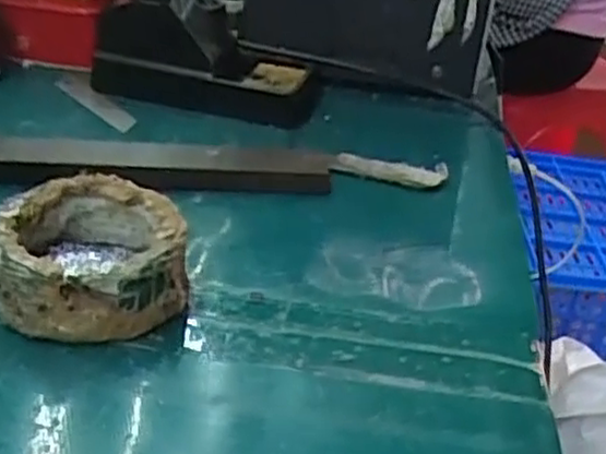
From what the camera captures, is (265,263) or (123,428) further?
(265,263)

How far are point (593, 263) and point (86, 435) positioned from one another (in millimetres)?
867

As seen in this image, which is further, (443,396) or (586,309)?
(586,309)

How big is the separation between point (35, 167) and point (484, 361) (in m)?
0.266

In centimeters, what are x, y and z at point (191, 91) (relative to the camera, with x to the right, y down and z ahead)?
(-7.7, -9.4, 55.4)

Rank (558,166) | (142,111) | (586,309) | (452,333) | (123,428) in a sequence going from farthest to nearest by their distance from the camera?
(558,166) → (586,309) → (142,111) → (452,333) → (123,428)

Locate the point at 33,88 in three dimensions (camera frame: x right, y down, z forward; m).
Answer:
(-0.189, -0.097, 0.563)

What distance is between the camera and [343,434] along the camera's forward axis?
0.317 meters

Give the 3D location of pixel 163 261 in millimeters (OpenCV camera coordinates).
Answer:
(-60, 15, 347)

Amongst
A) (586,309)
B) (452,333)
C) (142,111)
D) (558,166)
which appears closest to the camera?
(452,333)

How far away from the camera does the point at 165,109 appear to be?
0.551 metres

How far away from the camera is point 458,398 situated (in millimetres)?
338

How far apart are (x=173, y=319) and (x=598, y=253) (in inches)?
33.17

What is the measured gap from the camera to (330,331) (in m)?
0.371

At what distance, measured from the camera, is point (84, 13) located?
550mm

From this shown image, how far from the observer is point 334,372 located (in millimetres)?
347

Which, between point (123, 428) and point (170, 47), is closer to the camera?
point (123, 428)

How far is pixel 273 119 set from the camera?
0.541 metres

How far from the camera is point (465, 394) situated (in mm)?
341

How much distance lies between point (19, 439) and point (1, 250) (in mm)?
81

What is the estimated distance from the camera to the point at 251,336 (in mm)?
362

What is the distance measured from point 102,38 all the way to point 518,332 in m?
0.351

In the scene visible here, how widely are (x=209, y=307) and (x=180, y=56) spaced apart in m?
0.233
